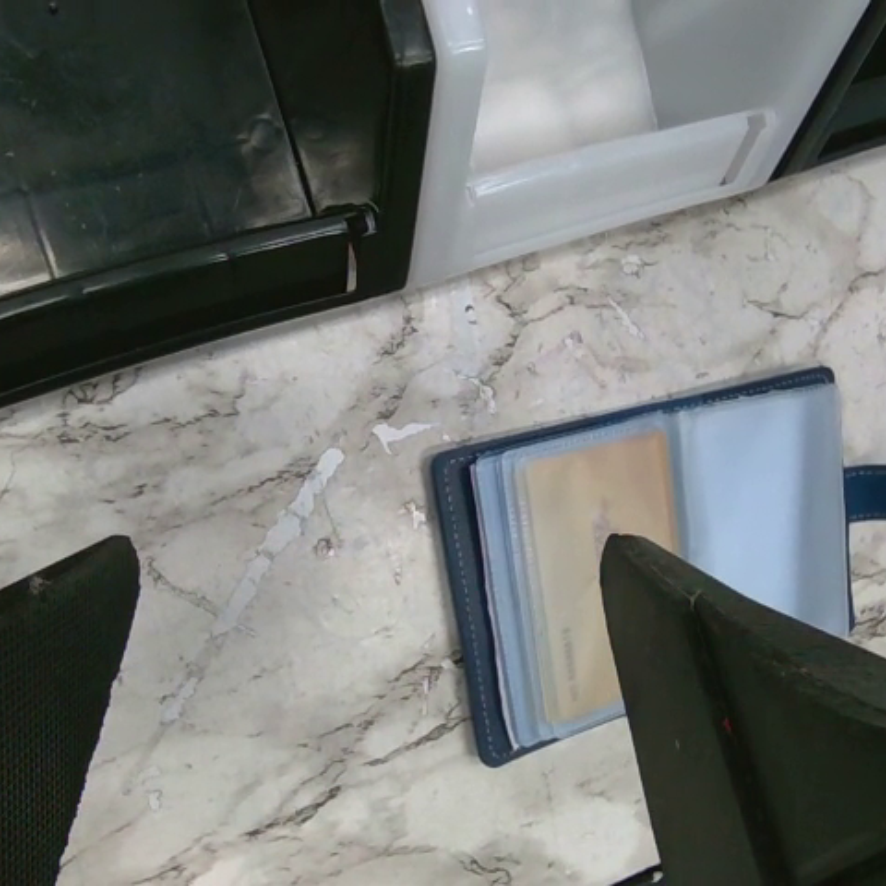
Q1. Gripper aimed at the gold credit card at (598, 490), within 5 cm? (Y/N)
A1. N

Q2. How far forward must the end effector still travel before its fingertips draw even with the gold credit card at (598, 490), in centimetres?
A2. It's 7.2 cm.

